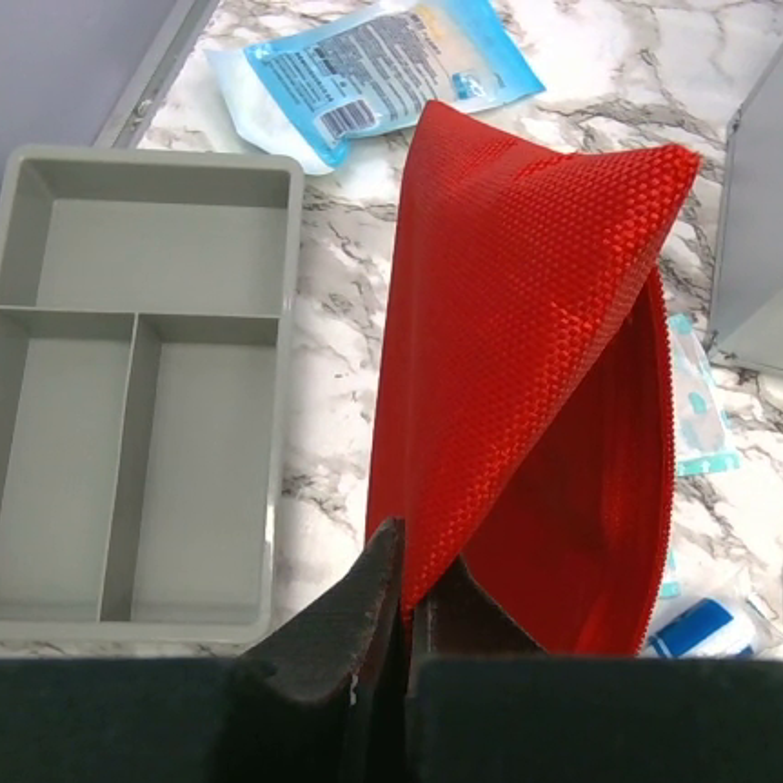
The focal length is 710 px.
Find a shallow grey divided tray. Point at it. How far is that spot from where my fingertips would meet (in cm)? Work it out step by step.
Where the fingertips would meet: pixel (418, 535), depth ≈ 14.9 cm
Shallow grey divided tray: pixel (111, 495), depth ≈ 31.4 cm
Ahead = object depth - fingertip depth = 31.4 - 14.9 = 16.5 cm
Right of the fingertips ≈ -14.4 cm
Down from the fingertips ≈ 0.3 cm
Total distance = √(ahead² + right² + down²) = √(16.5² + (-14.4)² + 0.3²) = 21.9 cm
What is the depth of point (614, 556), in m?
0.14
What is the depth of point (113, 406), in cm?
35.2
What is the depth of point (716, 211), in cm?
40.7
